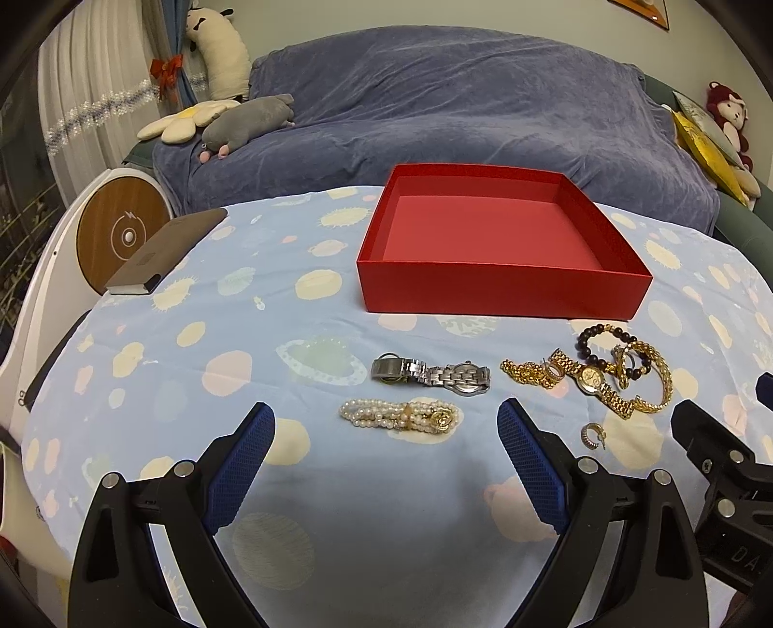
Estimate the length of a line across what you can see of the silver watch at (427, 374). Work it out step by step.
Actual size ≈ 7.7 cm
Edges: (371, 368), (490, 381)
Size in pixels = √((490 − 371)² + (381 − 368)²) = 120 px
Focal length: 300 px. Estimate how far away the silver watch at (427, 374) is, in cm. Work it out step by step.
Distance from the camera = focal length × actual size ÷ size in pixels = 300 × 7.7 ÷ 120 = 19.2 cm
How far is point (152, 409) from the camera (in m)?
0.184
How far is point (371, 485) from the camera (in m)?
0.146
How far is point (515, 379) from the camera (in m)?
0.184
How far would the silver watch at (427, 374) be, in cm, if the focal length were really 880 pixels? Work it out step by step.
Distance from the camera = focal length × actual size ÷ size in pixels = 880 × 7.7 ÷ 120 = 56.5 cm
